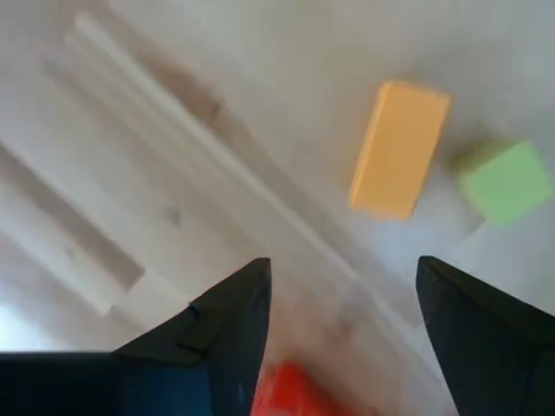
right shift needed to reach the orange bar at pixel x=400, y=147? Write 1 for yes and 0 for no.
1
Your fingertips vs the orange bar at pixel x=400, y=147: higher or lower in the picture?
lower
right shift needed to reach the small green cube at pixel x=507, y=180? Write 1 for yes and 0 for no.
1
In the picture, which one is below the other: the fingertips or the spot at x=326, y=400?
the spot at x=326, y=400
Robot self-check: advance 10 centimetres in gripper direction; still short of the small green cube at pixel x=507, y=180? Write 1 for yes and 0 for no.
0
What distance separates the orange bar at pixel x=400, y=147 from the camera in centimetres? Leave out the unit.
16.9
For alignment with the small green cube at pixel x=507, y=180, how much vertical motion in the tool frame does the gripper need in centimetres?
0.9 up
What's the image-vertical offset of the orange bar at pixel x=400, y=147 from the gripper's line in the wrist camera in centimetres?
2.5 up
